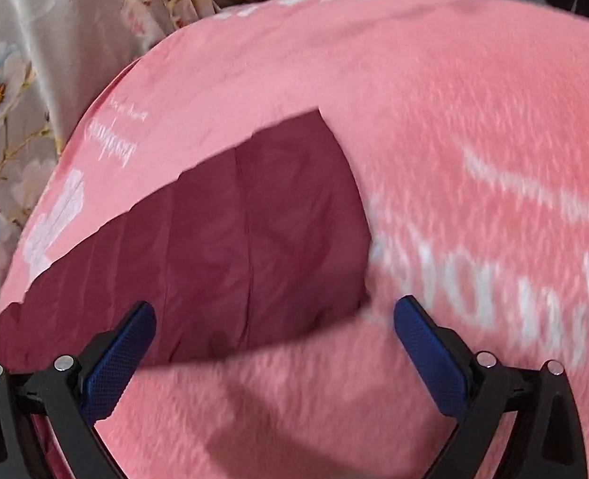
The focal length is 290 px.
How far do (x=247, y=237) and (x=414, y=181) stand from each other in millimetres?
92

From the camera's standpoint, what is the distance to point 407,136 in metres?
0.15

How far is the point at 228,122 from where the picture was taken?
9.41 inches

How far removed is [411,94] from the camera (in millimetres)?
159

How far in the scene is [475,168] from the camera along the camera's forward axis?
12.1 cm

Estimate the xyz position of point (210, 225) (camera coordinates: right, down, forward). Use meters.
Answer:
(-0.051, -0.008, 0.172)

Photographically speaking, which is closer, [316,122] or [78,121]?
[316,122]

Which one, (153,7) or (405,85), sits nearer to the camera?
(405,85)

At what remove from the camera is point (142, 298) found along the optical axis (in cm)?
17.5

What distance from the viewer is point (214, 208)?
0.580ft

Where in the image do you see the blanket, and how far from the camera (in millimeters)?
[485, 168], 118 millimeters

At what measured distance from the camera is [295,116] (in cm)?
18.0

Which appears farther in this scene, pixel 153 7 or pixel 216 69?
pixel 153 7

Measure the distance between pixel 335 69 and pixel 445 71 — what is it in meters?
0.09

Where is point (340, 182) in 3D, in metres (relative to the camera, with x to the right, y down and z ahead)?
(0.023, -0.028, 0.142)

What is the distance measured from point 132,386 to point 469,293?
0.20 m

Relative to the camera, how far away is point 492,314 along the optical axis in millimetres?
94

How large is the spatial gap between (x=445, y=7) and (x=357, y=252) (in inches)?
10.60
